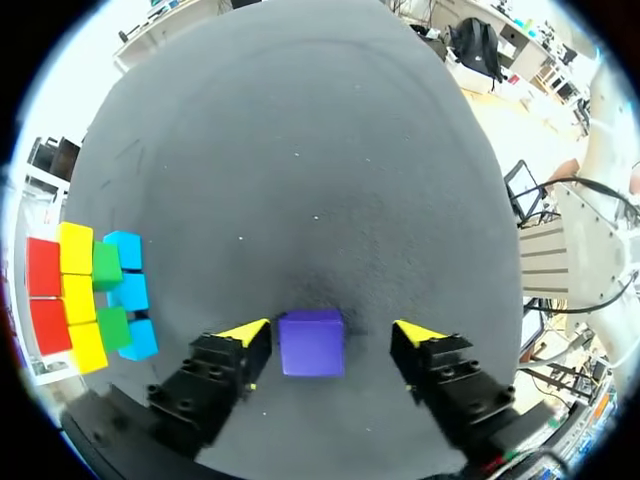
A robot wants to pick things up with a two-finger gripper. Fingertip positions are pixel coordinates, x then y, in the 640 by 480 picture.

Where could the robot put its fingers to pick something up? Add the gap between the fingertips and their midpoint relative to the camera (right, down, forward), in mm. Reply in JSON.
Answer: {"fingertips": [[269, 333], [360, 334]], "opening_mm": 53, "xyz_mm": [-9, 52, 113]}

